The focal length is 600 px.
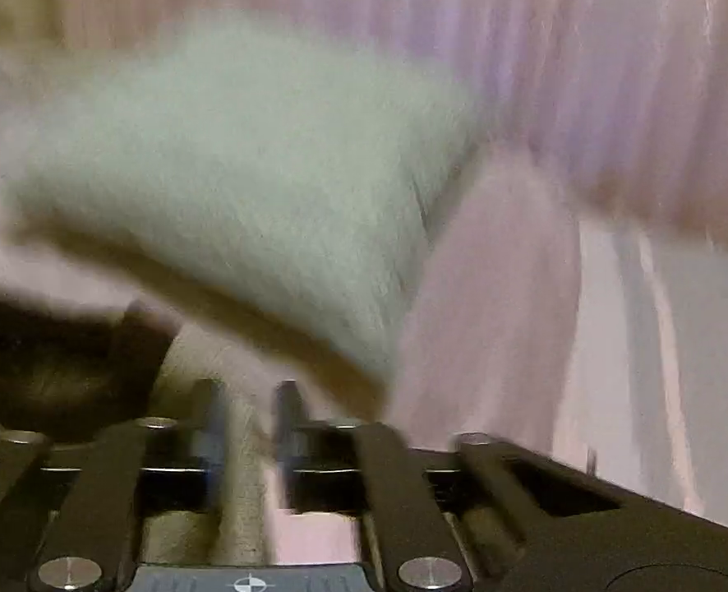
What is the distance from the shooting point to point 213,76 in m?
0.566

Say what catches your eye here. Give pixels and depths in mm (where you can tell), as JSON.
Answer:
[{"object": "pink bedsheet", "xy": [702, 338]}, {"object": "dark brown collar", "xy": [4, 338]}, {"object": "pale grey-green pillow", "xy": [251, 173], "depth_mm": 481}]

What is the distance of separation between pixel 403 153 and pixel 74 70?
43.72 inches

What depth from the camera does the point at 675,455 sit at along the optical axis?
643 millimetres

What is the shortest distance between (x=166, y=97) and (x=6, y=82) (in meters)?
0.894

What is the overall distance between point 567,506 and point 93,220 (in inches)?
18.97

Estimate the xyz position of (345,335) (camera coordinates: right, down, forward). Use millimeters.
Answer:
(-14, 30, 465)

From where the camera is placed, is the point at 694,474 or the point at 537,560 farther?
the point at 694,474

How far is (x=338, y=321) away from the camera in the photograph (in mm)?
461

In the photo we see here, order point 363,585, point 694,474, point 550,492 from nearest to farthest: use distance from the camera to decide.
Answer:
point 363,585 < point 550,492 < point 694,474

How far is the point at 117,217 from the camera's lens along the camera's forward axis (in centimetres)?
46.8

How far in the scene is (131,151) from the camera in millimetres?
481

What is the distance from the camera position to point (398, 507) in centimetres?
7.3

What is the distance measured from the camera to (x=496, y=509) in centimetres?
7.4

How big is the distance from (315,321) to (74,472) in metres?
0.389

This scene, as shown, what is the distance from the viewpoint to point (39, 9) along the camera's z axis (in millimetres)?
1513

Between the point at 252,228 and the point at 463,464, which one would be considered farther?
the point at 252,228

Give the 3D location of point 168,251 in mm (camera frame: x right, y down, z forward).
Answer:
(-156, -35, 470)
